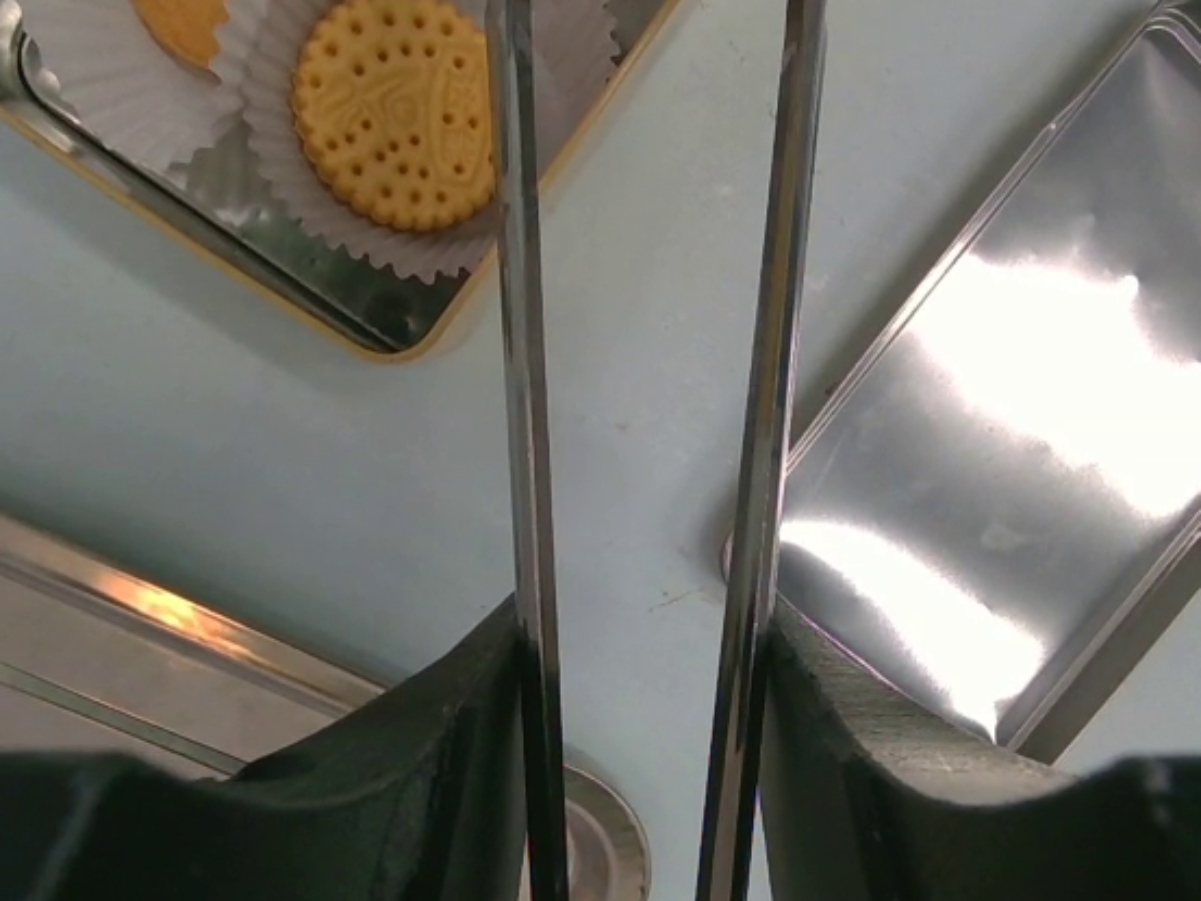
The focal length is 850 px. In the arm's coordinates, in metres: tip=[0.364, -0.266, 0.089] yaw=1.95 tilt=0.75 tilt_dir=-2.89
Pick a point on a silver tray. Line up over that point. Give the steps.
Silver tray: pixel (1073, 424)
Going straight down, the gripper lands at: (614, 534)
Error right in the picture ≈ 0.129 m
Error up in the picture ≈ 0.027 m
Picture right, in the arm's axes = (cos(yaw), sin(yaw)) = (cos(1.95), sin(1.95)) = (-0.370, 0.929)
Picture up, in the arm's axes = (-sin(yaw), cos(yaw)) = (-0.929, -0.370)
Move = error right · picture right + error up · picture up = 0.129 · (-0.370, 0.929) + 0.027 · (-0.929, -0.370) = (-0.073, 0.110) m
Target = tip + move = (0.364, -0.266) + (-0.073, 0.110) = (0.291, -0.156) m
Length of the move = √((-0.073)² + 0.110²) = 0.132 m
Lined up to begin with (within 0.02 m)? 0.132 ≥ 0.02, so no
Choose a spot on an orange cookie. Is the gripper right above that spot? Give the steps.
Orange cookie: pixel (389, 100)
Going straight down, the gripper lands at: (614, 534)
Error right in the picture ≈ -0.048 m
Error up in the picture ≈ 0.100 m
Picture right, in the arm's axes = (cos(yaw), sin(yaw)) = (cos(1.95), sin(1.95)) = (-0.370, 0.929)
Picture up, in the arm's axes = (-sin(yaw), cos(yaw)) = (-0.929, -0.370)
Move = error right · picture right + error up · picture up = -0.048 · (-0.370, 0.929) + 0.100 · (-0.929, -0.370) = (-0.075, -0.082) m
Target = tip + move = (0.364, -0.266) + (-0.075, -0.082) = (0.289, -0.348) m
Length of the move = √((-0.075)² + (-0.082)²) = 0.111 m
Lined up (within 0.02 m)? 0.111 ≥ 0.02, so no
